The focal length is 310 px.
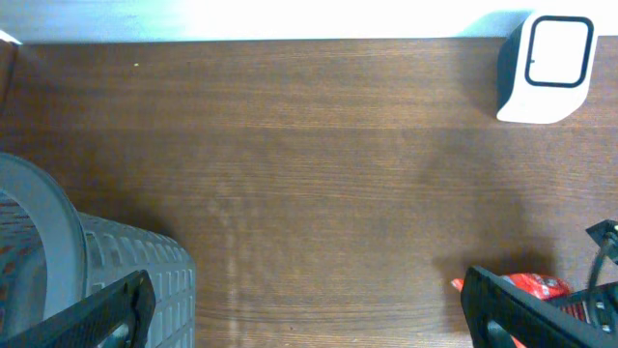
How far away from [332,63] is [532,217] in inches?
14.25

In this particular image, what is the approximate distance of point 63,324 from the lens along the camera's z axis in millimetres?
65

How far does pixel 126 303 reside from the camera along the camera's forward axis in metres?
0.082

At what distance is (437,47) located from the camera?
48.7 cm

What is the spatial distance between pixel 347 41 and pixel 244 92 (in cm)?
18.1

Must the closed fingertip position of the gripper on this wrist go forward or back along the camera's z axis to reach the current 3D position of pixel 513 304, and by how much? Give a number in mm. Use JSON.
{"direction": "back", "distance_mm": 23}

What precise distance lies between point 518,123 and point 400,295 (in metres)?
0.302

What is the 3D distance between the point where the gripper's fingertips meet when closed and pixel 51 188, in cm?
16.8

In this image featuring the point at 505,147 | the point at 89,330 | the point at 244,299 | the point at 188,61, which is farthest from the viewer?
the point at 188,61

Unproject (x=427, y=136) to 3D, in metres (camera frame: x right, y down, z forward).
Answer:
(0.171, -0.056, 0.457)

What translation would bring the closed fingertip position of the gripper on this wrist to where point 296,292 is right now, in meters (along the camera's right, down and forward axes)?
(-0.016, 0.123, 0.323)

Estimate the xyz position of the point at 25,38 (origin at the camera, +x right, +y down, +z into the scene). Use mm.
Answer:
(-474, -228, 519)

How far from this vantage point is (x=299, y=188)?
17.67 inches

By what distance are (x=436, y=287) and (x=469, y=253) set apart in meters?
0.064

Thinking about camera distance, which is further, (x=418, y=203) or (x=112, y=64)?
(x=112, y=64)

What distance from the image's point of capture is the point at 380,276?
41.8cm

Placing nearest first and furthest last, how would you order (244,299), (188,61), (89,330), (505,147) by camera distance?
(89,330), (244,299), (505,147), (188,61)

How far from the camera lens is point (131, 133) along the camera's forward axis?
1.573 feet

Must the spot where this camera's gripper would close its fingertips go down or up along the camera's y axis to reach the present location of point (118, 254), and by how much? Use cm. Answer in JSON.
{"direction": "down", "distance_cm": 2.9}

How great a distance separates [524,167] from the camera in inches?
17.36

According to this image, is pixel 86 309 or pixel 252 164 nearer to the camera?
pixel 86 309

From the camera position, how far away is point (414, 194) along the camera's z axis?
44.0cm

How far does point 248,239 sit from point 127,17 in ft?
1.243

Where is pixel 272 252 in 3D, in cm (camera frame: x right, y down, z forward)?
(-5.1, 10.7, 43.1)

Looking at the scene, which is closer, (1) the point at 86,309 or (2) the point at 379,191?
(1) the point at 86,309

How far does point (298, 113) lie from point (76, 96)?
14.16 inches

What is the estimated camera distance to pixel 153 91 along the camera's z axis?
1.618ft
